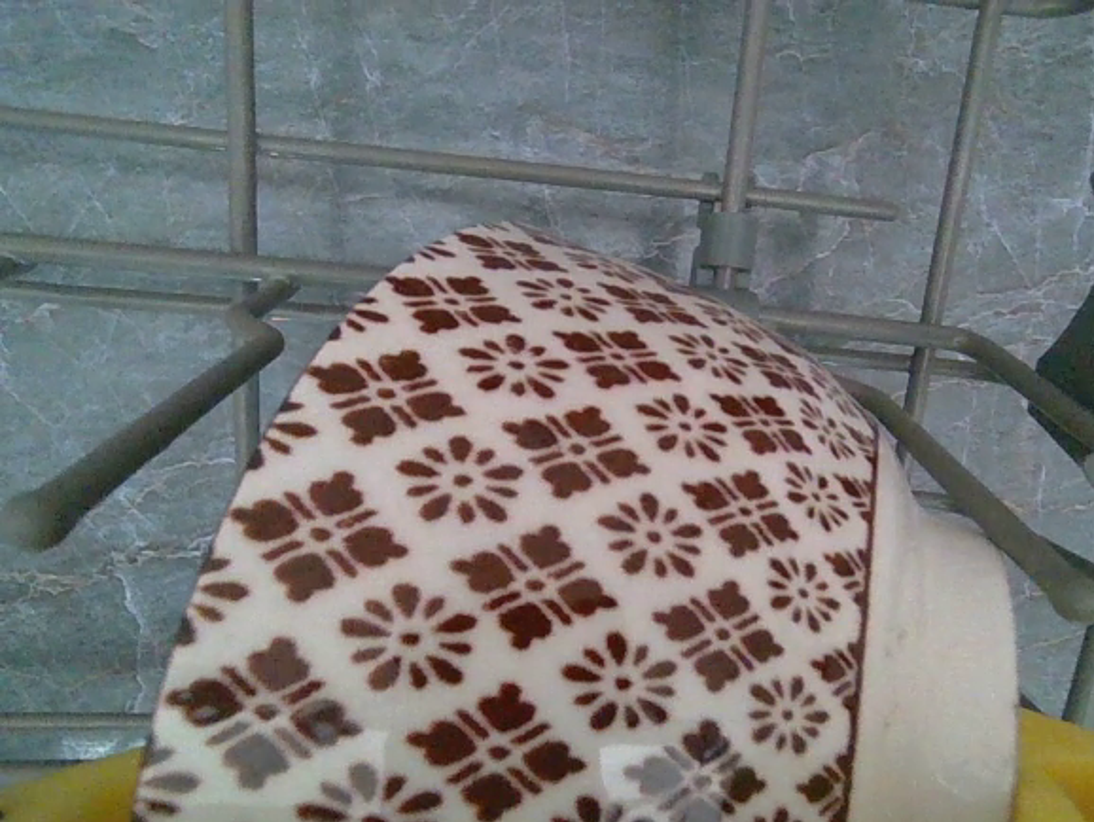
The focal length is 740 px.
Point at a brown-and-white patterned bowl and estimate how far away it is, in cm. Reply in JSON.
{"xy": [582, 610], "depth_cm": 5.8}
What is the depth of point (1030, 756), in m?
0.073
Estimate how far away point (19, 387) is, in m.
0.166
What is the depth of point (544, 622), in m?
0.057
